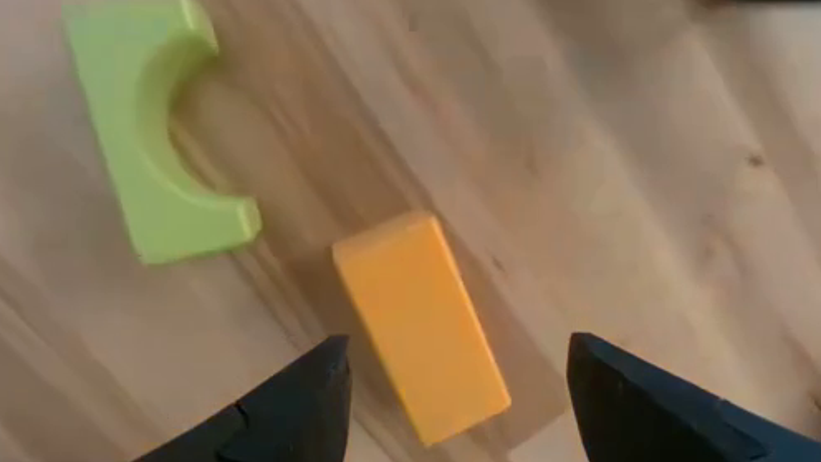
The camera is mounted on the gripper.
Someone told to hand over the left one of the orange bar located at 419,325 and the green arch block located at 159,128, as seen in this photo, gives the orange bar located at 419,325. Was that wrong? yes
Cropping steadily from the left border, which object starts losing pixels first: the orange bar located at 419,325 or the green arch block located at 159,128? the green arch block
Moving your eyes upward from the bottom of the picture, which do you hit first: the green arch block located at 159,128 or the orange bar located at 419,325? the orange bar
